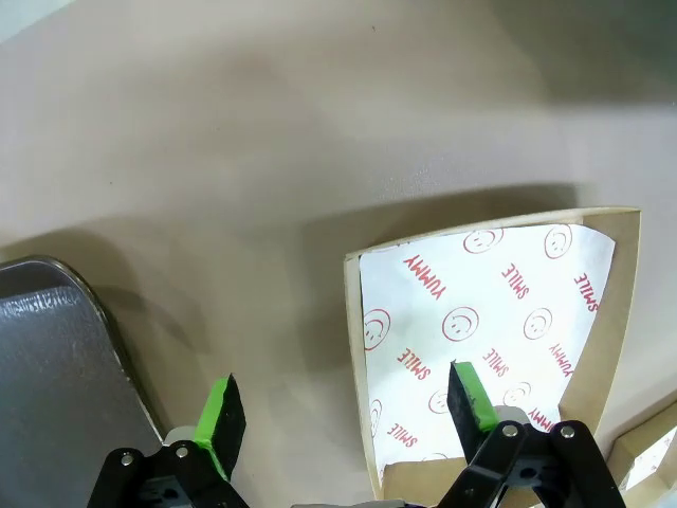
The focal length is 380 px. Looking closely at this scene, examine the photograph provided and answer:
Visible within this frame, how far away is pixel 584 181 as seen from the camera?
15.3 centimetres

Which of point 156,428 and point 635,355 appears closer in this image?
point 156,428

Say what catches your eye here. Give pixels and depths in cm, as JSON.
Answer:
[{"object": "large brown tray", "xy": [53, 360], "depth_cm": 15.2}, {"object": "empty lined box", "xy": [497, 308], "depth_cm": 16.6}]

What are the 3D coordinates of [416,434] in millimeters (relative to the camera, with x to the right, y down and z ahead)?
(41, 92, 185)

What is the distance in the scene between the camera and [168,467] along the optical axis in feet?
0.28

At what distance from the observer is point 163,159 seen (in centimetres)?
13.4

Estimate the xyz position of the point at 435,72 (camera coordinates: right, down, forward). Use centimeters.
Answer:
(3.8, -7.3, 13.4)

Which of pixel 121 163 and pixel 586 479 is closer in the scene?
pixel 586 479

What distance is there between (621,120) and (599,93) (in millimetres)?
20

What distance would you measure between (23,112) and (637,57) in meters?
0.30

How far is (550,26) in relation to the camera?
0.13 m

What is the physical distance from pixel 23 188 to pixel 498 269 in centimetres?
21.7

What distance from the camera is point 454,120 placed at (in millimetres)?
140

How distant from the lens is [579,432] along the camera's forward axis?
8.3 cm

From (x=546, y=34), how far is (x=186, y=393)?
233 millimetres

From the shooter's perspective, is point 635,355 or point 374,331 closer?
point 374,331

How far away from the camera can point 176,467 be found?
8.3 cm

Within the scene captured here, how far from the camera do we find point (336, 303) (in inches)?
6.22
